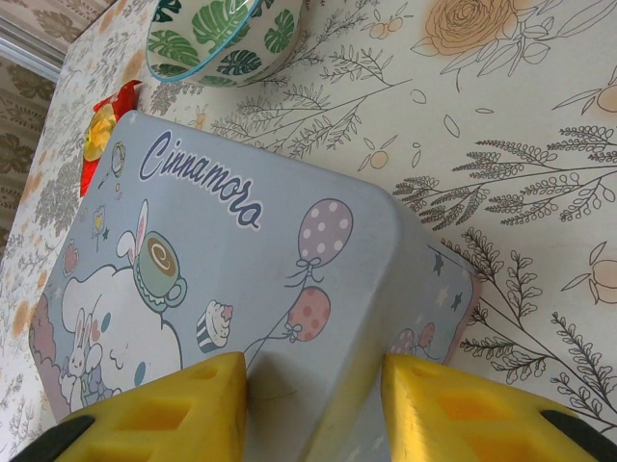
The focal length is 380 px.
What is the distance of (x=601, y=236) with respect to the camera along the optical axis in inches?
4.67

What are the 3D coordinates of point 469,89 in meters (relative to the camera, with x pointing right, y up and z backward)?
(0.068, 0.061, -0.159)

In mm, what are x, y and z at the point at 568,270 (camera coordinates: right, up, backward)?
(84, -13, -121)

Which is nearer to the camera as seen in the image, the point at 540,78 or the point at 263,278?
the point at 263,278

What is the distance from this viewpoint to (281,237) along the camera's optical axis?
9.9cm

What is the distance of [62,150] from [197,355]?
49.7 centimetres

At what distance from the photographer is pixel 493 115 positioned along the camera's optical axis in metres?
0.15

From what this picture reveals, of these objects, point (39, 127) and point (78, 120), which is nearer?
point (78, 120)

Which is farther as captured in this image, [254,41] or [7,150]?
[7,150]

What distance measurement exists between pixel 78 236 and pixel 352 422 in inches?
6.08

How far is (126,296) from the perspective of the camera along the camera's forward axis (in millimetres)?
139

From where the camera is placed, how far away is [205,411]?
65 millimetres

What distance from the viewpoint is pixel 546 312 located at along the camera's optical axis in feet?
0.40

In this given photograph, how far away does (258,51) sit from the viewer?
207mm

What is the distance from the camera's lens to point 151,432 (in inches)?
2.35

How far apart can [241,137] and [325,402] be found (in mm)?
202

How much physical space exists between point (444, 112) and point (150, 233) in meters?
0.13

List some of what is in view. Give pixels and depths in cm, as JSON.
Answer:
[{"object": "tin", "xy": [222, 260], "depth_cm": 11.1}]
